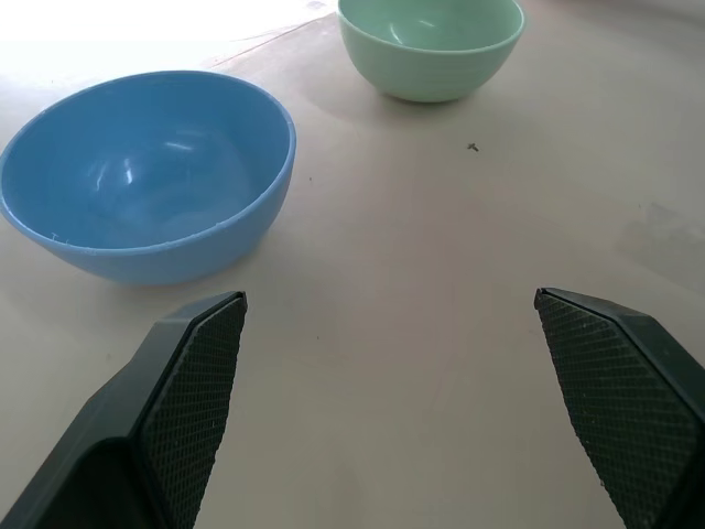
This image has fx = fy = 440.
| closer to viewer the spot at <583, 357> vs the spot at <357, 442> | The spot at <583, 357>. |
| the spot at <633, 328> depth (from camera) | 7.3 cm. |
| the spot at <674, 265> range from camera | 23.9 cm. |
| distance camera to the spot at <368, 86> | 33.2 cm. |
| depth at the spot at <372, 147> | 28.6 cm. |
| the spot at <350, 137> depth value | 29.2 cm. |
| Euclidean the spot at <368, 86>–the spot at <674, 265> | 23.6 cm. |
